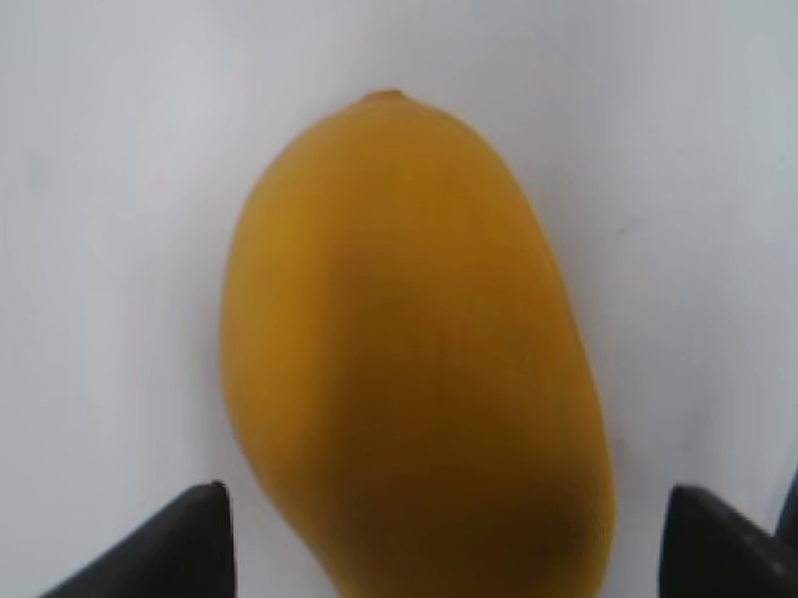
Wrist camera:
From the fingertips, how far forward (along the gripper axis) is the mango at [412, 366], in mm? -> Approx. 8mm.
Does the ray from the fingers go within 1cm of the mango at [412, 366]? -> no
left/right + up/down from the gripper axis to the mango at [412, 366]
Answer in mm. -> Left 5mm, up 30mm.
